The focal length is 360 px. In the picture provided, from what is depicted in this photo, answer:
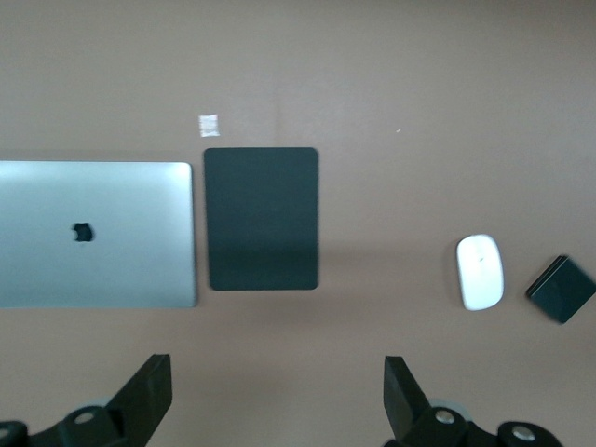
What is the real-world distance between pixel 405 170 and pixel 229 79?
10.93 inches

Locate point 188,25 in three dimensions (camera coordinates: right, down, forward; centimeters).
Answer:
(-15.1, -27.2, 48.3)

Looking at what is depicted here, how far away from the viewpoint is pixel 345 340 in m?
0.55

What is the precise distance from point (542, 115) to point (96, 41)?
629mm

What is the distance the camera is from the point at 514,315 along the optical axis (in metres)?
0.55

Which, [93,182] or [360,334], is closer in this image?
[93,182]

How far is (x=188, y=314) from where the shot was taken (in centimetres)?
53.9

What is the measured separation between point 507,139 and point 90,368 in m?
0.71

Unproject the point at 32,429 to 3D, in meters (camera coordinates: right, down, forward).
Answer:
(-0.418, 0.315, 0.559)

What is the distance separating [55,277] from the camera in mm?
520

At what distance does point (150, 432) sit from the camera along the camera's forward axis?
0.13 metres

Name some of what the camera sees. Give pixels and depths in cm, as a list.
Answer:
- phone (561, 289): 53.9 cm
- mouse (480, 270): 51.9 cm

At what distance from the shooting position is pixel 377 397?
56.6 cm

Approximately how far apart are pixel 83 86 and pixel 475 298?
63.2 cm

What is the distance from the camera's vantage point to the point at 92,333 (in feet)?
1.77

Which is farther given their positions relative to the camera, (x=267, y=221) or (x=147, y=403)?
(x=267, y=221)

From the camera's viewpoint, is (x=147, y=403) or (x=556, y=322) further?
(x=556, y=322)

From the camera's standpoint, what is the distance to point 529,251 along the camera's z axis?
541mm
